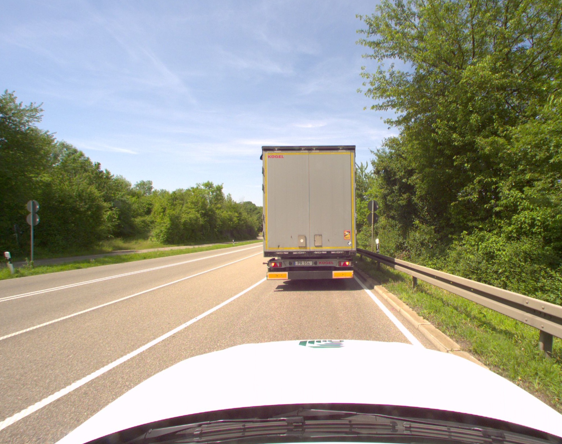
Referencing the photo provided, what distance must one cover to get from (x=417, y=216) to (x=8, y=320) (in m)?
14.7

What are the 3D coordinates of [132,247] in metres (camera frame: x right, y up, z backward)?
(-18.64, -3.34, -38.29)

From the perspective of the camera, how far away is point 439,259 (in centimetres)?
1023

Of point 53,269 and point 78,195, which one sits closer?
point 53,269

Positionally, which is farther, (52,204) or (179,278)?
(52,204)

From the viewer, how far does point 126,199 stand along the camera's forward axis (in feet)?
162

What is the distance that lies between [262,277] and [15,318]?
6.24 m

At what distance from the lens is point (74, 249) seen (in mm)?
26642

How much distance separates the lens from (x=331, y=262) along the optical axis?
7.66 m

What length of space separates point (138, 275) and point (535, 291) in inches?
521

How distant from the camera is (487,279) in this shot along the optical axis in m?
6.76

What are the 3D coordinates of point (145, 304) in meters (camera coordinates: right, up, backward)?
(-3.00, -1.87, -6.66)

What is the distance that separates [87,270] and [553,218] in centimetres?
1828

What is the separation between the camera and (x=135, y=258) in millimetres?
20820

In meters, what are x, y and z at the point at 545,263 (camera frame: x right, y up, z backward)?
(5.62, -0.87, -5.14)

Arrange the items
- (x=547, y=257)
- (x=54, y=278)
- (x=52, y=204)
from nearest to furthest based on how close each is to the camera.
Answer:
(x=547, y=257) < (x=54, y=278) < (x=52, y=204)

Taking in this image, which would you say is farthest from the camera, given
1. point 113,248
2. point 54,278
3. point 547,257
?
point 113,248

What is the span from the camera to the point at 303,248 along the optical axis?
762 centimetres

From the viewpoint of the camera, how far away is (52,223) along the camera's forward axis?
25578 mm

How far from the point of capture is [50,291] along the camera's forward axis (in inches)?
357

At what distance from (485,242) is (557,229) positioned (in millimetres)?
1793

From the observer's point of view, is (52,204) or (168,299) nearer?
(168,299)

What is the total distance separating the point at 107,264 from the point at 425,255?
684 inches
